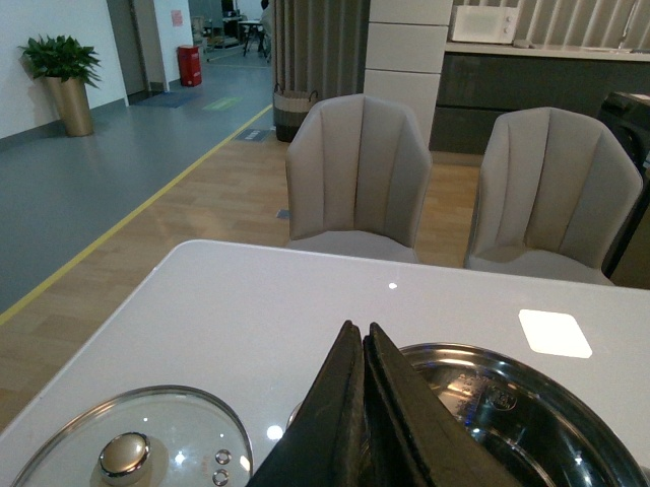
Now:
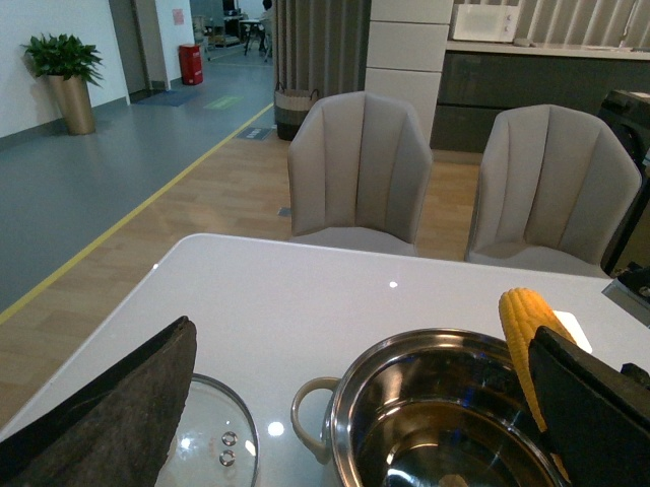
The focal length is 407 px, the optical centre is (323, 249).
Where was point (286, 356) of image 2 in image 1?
[283, 368]
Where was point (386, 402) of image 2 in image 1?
hidden
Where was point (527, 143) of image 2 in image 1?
[527, 146]
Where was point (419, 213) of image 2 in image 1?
[419, 217]
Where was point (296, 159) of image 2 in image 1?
[294, 163]
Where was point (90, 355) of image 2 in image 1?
[82, 367]
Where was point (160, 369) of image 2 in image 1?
on the gripper
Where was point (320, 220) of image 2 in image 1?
[318, 224]
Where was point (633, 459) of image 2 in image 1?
on the gripper
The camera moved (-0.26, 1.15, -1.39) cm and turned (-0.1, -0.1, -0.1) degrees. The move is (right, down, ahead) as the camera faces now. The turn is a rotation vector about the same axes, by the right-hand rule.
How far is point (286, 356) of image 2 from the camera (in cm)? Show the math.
Match in image 1: (283, 368)
Lens distortion: small
With the camera's turn undone = (283, 368) rotated by (0.1, 0.1, 0.1) degrees = (284, 367)
Parallax in y = 367 − 356 = 11 px
Pixels from centre = 367 − 249 = 118 px
Depth = (focal length × move down − pixels from centre × move ahead) ÷ parallax = (407 × 1.15 − 118 × (-1.39)) ÷ 11 = (468.05 − (-164.02)) ÷ 11 = 632.07 ÷ 11 = 57.5 cm
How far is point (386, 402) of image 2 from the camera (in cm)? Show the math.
Match in image 1: hidden, so can't triangulate
Depth ≈ 40.7 cm
